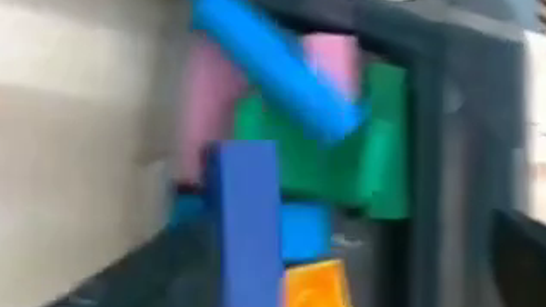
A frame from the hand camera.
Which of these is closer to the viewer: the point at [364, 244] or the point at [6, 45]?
the point at [6, 45]
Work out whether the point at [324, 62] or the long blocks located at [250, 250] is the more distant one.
the point at [324, 62]
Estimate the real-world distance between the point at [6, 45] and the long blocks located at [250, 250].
0.117 m
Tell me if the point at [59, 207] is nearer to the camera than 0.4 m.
yes
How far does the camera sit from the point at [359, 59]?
0.263 m
